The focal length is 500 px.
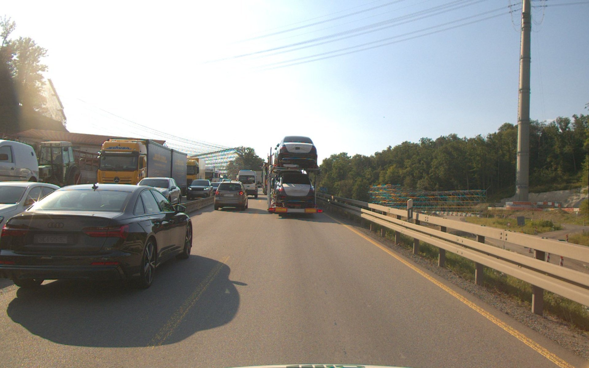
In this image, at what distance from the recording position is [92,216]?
231 inches

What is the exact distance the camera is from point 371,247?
483 inches

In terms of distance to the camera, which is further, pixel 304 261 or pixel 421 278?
pixel 304 261

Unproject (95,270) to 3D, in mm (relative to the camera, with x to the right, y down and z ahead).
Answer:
(-2256, 940, 5481)

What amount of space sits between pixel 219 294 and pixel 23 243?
2550 mm

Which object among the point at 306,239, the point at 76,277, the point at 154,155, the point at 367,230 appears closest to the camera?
the point at 76,277

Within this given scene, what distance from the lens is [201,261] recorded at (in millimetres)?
9596

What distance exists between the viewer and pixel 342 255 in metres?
10.8

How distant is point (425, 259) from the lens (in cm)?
1080

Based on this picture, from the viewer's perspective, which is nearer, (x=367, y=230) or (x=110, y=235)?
(x=110, y=235)

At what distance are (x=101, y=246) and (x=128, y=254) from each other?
59cm

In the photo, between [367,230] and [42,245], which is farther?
[367,230]

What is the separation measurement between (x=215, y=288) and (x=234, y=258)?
2909 mm

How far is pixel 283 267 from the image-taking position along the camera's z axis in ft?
29.9

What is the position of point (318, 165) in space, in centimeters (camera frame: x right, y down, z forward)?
(92, -69, 2343)

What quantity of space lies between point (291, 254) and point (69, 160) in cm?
1421

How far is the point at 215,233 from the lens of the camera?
1477 centimetres

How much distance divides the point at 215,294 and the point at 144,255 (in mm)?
1107

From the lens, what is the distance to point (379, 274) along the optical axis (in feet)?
28.0

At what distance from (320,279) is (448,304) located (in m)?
2.21

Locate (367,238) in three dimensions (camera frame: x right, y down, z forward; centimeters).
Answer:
(199, 159, 1436)

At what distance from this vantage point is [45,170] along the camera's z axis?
1943 cm

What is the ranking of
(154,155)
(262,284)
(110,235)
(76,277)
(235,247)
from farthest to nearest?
1. (154,155)
2. (235,247)
3. (262,284)
4. (110,235)
5. (76,277)
